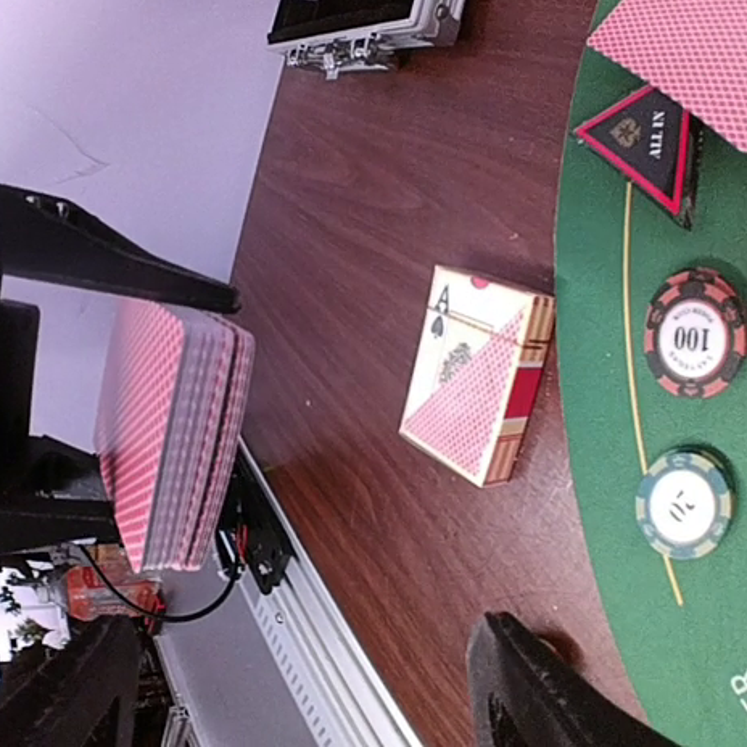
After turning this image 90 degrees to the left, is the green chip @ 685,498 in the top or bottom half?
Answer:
top
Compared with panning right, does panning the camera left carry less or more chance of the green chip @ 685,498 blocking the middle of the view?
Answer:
less
